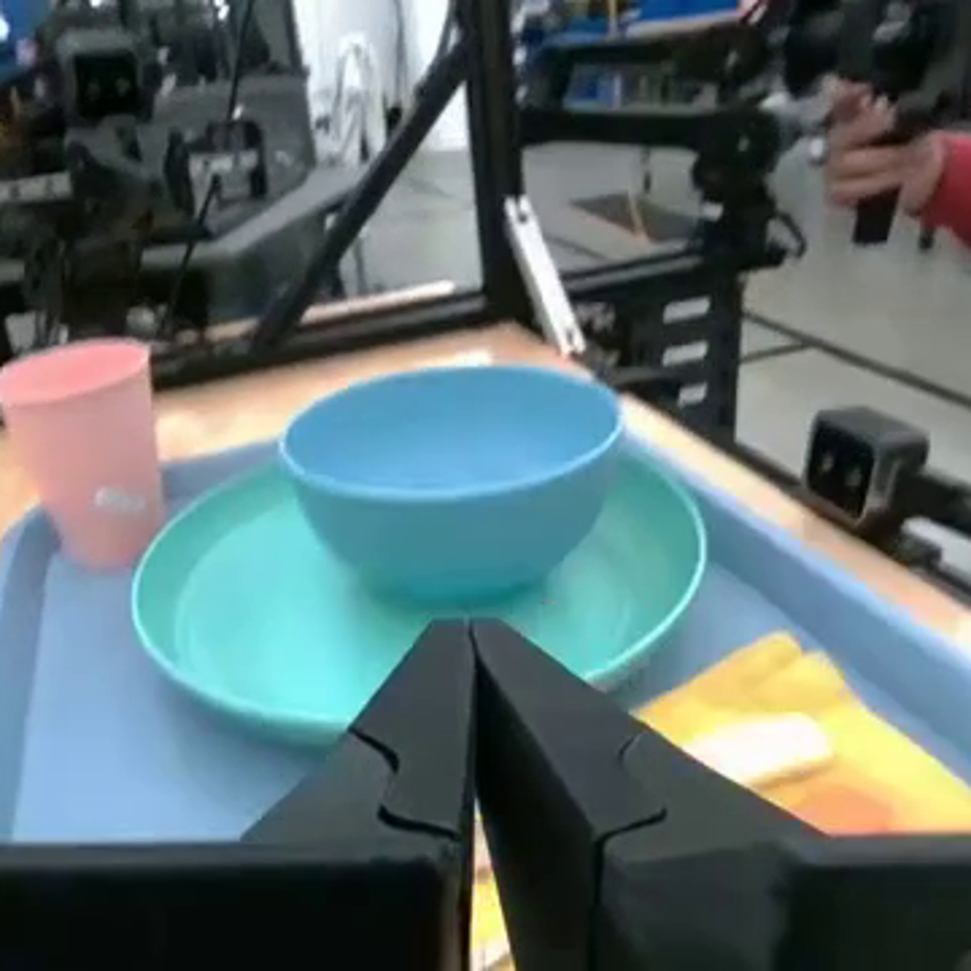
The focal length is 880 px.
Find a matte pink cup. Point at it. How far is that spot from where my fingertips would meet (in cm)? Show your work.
Where the fingertips would meet: pixel (457, 647), depth ≈ 11.0 cm
Matte pink cup: pixel (74, 395), depth ≈ 41.9 cm
Ahead = object depth − fingertip depth = 41.9 − 11.0 = 30.9 cm
Right of the fingertips ≈ -15.5 cm
Down from the fingertips ≈ -6.7 cm
Straight-line distance = √(ahead² + right² + down²) = √(30.9² + (-15.5)² + (-6.7)²) = 35.2 cm
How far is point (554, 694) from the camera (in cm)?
8.3
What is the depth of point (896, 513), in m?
0.39
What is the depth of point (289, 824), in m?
0.06
